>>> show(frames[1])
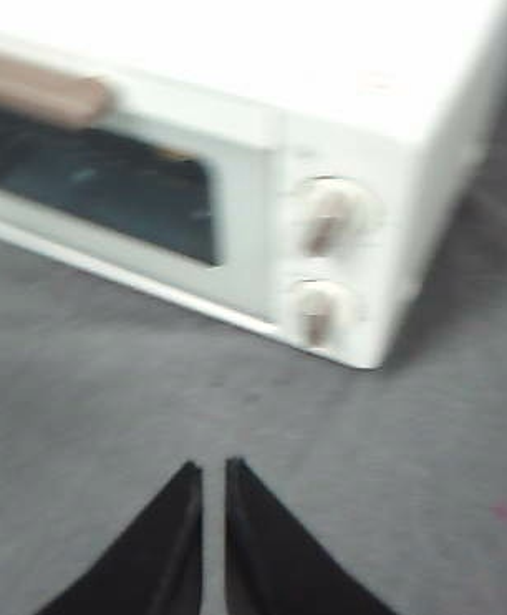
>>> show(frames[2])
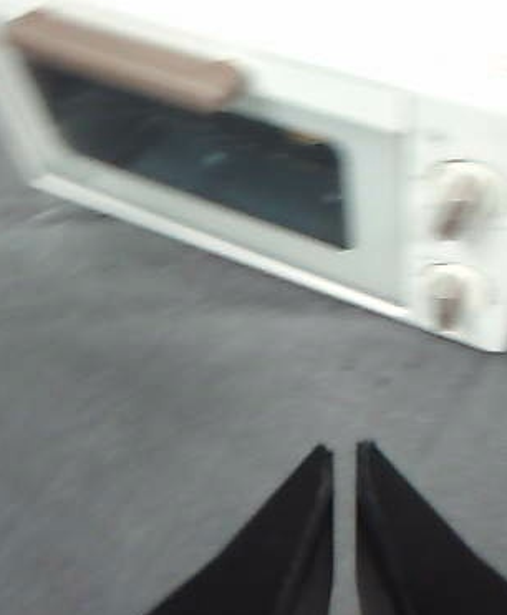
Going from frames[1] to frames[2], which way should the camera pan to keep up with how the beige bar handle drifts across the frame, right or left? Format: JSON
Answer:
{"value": "right"}
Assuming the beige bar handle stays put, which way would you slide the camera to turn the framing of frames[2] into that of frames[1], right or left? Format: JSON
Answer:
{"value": "right"}
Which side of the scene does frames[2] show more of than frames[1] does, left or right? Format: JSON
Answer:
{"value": "left"}
